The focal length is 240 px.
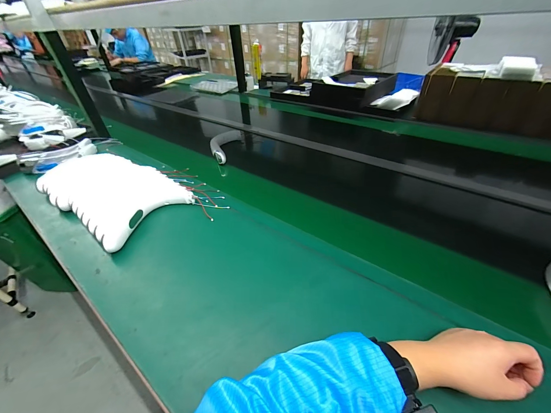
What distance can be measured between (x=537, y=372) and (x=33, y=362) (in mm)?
1689

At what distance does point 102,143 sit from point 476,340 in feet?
4.491

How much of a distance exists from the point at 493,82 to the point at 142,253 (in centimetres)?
130.2

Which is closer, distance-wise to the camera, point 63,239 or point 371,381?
point 371,381

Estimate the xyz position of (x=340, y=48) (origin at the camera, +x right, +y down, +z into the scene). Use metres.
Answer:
(0.612, -1.484, 2.242)

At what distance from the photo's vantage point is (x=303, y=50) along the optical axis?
2452 millimetres

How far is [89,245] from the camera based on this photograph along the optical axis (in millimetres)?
565

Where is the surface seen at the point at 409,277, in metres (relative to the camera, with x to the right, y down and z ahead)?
(0.348, 0.186, 0.621)

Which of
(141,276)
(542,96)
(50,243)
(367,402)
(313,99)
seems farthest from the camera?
(313,99)

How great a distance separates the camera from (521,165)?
1.108 meters

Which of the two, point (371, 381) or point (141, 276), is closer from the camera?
point (371, 381)

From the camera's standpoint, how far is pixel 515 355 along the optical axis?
0.291 metres

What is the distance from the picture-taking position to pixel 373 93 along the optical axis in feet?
3.813

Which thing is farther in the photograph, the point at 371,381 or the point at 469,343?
the point at 469,343

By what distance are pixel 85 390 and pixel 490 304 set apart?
4.708ft

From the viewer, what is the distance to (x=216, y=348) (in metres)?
0.381

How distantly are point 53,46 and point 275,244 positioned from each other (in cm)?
106.8

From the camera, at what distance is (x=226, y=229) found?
22.71 inches

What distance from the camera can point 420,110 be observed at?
106.6 centimetres

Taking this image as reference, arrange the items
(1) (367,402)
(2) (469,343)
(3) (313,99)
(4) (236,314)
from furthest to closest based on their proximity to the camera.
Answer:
(3) (313,99) > (4) (236,314) > (2) (469,343) > (1) (367,402)

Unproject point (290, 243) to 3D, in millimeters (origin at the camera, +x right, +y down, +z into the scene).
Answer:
(32, 81, 524)

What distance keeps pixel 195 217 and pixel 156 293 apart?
0.705 ft

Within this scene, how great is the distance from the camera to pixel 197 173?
4.009ft
